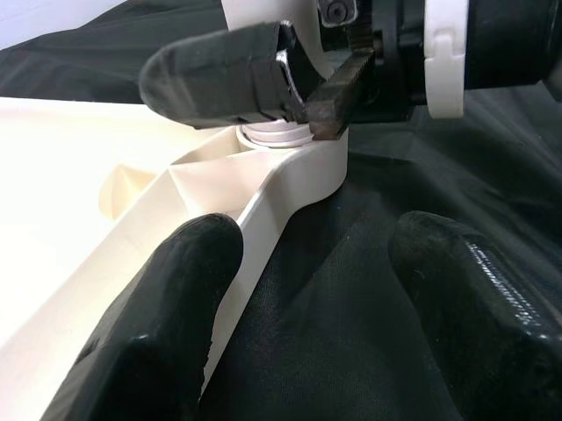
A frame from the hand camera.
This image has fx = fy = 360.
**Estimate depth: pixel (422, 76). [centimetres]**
~12.5 cm

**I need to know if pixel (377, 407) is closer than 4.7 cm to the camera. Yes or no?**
No

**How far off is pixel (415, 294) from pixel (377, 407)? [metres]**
~0.049 m

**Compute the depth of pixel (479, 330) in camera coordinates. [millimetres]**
~63 mm

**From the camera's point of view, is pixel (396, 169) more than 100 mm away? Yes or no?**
Yes

